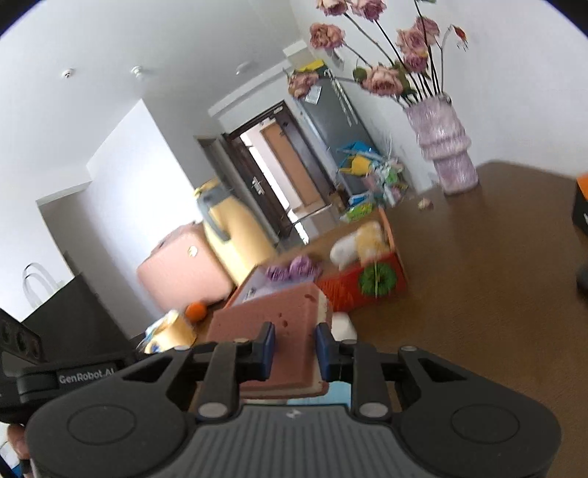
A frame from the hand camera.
Find the depth of the spot at pixel x=199, y=53. No need to be exact.
Answer:
2.2m
Find the depth of the spot at pixel x=68, y=286. No need to be exact.
Answer:
0.5m
Find the depth of the spot at pixel x=311, y=179. No need to be exact.
Answer:
4.8m
Find the depth of the spot at pixel x=75, y=159. No need to be exact.
Answer:
2.5m
Find the depth of the spot at pixel x=75, y=152. No need to be exact.
Answer:
2.3m
Find the depth of the spot at pixel x=395, y=77. No need to be exact.
Answer:
0.4m
How far do you reckon the spot at pixel x=199, y=53 is from the spot at pixel x=68, y=286? No need to be exact.
Answer:
2.9m
